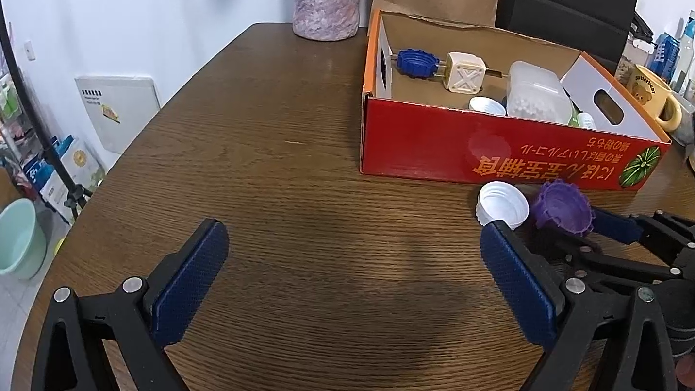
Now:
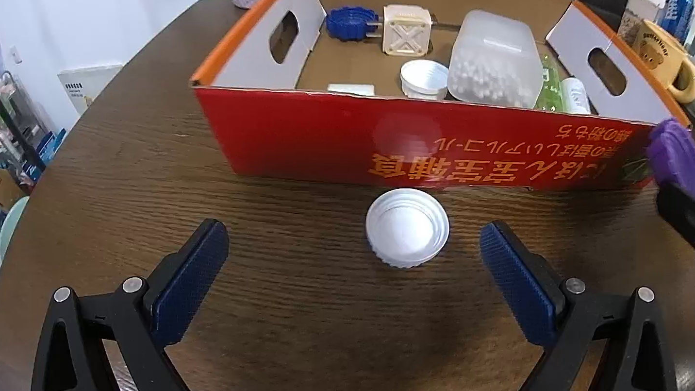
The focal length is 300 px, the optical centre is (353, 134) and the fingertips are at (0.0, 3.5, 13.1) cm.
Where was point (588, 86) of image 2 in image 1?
[596, 118]
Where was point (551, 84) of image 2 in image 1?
[573, 116]
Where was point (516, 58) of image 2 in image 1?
[555, 97]
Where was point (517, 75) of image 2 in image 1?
[555, 109]
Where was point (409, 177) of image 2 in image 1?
[497, 174]
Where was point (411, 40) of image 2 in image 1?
[470, 81]
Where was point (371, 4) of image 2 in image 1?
[431, 49]
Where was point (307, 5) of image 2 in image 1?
[385, 44]
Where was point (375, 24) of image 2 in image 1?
[439, 65]
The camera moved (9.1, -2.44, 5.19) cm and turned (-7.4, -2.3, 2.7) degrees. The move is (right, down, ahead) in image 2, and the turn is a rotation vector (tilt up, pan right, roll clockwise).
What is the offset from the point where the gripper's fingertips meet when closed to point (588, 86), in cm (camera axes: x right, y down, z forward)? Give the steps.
Match in image 1: (596, 118)
Lens distortion: too large to triangulate
Estimated depth ≈ 22.6 cm
Right of the camera ≈ 23.4 cm
Down from the camera ≈ -4.8 cm
From the fingertips = (right, down, depth) - fingertips = (23.4, -4.8, 22.6) - (0.0, 3.5, 13.1) = (23.4, -8.3, 9.5) cm
Between the fingers? no
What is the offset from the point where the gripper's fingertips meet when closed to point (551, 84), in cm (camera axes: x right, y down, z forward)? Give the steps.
Match in image 1: (573, 116)
Lens distortion: too large to triangulate
Estimated depth ≈ 19.3 cm
Right of the camera ≈ 15.4 cm
Down from the camera ≈ -3.8 cm
From the fingertips = (right, down, depth) - fingertips = (15.4, -3.8, 19.3) - (0.0, 3.5, 13.1) = (15.4, -7.3, 6.2) cm
Between the fingers? no
